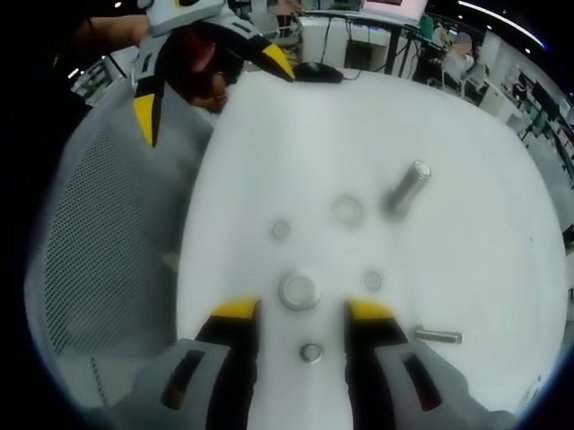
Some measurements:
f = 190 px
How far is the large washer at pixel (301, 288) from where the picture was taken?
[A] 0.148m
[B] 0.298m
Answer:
[A]
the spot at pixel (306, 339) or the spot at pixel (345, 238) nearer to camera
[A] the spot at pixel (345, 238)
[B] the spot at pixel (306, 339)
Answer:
[B]
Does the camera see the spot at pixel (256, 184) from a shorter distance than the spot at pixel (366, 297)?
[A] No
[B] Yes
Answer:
[A]
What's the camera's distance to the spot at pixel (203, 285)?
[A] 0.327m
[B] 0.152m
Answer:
[B]
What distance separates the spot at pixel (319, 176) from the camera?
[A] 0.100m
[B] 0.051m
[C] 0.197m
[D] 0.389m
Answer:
[C]
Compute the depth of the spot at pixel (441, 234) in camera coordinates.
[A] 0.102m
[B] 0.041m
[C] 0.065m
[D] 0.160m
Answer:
[D]
